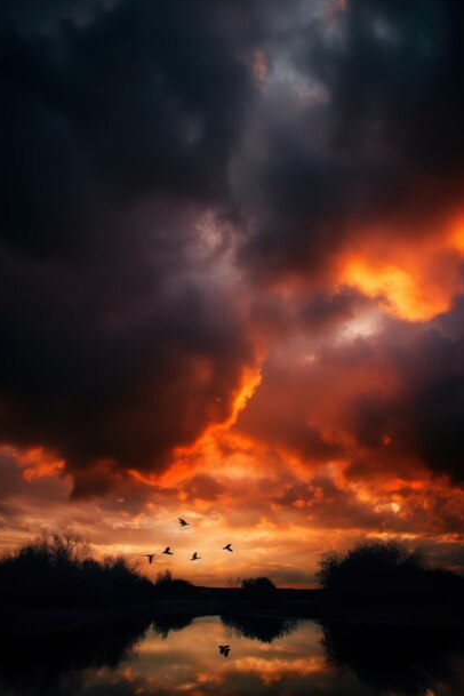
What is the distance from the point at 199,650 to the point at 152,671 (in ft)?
36.2

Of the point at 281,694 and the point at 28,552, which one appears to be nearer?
the point at 281,694

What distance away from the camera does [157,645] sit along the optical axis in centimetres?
4304

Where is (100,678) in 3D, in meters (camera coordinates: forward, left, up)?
(27.20, 7.73, -19.53)

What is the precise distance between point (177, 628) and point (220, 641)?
17474 mm

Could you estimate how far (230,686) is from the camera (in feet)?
82.8

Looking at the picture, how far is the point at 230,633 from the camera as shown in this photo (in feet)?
180

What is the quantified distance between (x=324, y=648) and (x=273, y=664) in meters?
10.5

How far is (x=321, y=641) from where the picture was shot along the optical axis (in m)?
45.9

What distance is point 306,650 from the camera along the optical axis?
129 ft

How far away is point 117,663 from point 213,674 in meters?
7.88

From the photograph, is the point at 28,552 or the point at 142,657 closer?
the point at 142,657

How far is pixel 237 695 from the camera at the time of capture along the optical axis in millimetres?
23086

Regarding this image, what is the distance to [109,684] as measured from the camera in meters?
25.6

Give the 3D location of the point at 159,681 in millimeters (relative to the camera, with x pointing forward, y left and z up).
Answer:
(26278, 4105, -19063)

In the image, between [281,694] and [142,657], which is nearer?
[281,694]

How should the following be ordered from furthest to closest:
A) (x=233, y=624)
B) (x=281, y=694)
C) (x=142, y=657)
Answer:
(x=233, y=624) > (x=142, y=657) > (x=281, y=694)

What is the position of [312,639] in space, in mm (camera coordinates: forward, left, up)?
(48144, -8354, -30525)

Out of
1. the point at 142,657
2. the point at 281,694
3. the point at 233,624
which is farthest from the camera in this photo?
the point at 233,624

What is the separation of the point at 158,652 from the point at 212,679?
13.6m

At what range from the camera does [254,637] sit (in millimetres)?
50886

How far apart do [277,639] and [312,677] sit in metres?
23.1

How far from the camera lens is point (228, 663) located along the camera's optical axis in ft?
108
